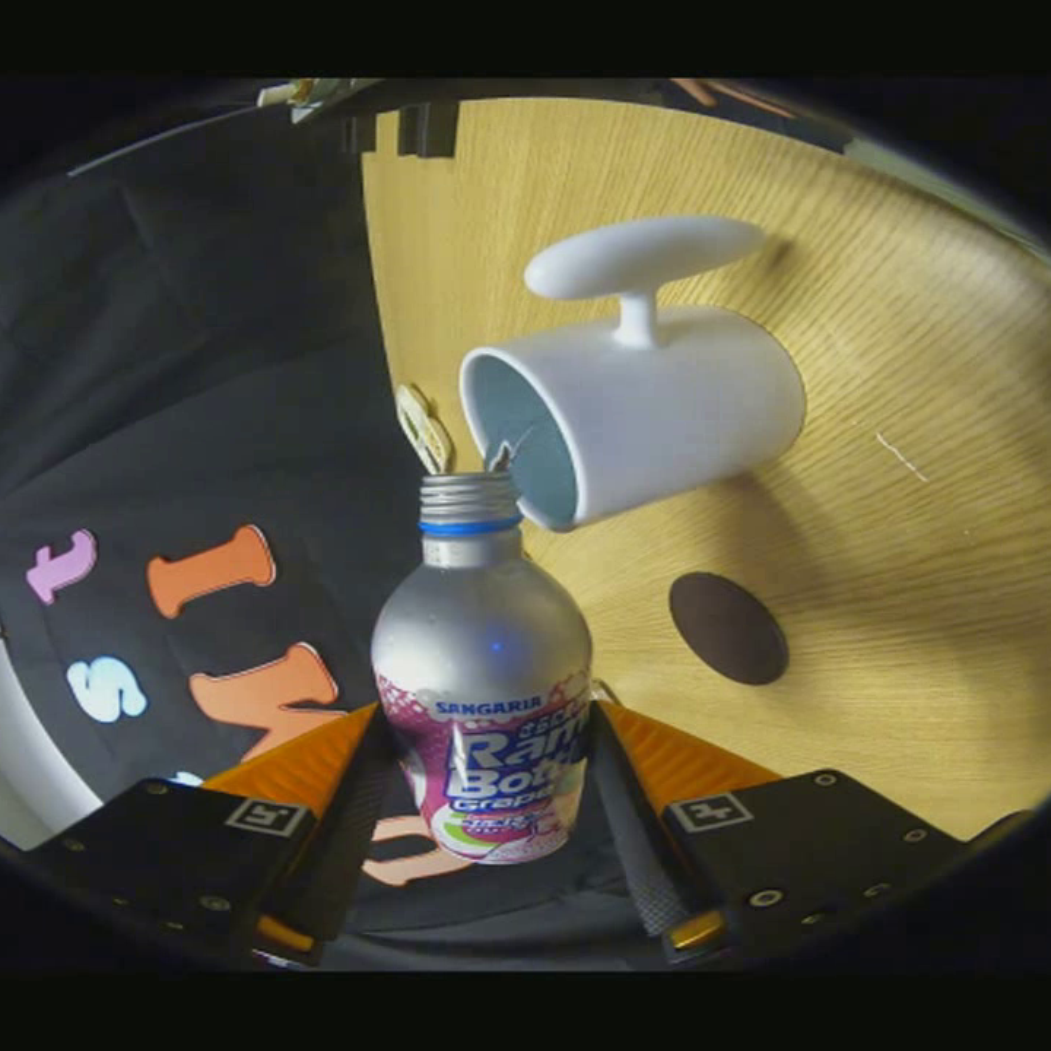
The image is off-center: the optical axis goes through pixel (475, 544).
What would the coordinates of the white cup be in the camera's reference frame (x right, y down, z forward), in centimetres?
(4.0, -3.9, 10.5)
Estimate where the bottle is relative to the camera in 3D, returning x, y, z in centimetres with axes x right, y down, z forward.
(0.1, 2.4, 10.5)
